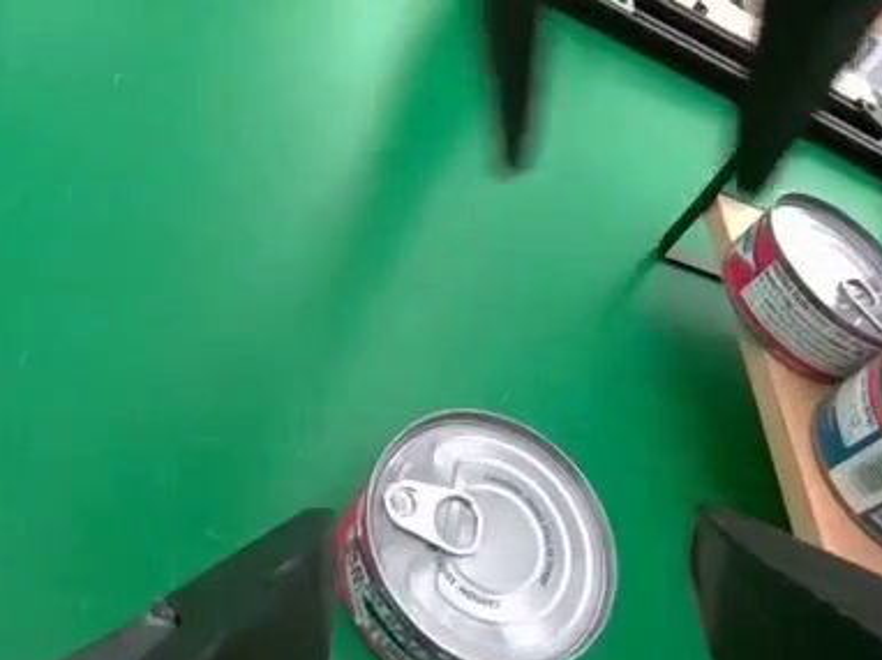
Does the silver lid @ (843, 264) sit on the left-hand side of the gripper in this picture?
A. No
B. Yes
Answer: A
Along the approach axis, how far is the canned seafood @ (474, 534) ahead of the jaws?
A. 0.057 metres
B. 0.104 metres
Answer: B
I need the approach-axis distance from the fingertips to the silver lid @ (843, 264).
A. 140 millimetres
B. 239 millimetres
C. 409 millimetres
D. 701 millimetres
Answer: B
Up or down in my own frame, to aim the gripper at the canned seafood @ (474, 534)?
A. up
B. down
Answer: B
